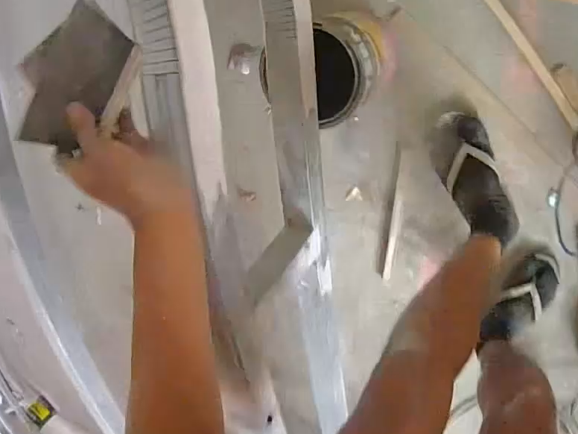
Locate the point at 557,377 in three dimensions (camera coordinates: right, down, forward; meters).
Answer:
(0.603, 0.388, 0.879)

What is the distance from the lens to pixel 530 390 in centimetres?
47.1

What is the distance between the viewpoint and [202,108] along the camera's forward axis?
39.2cm

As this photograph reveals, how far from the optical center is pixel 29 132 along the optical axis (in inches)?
14.74

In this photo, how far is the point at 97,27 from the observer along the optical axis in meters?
0.357

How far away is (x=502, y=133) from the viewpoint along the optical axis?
0.714 m

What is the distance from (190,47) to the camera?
359mm

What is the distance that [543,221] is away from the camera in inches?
29.54

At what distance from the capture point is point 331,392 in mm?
891

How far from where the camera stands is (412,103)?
30.64 inches
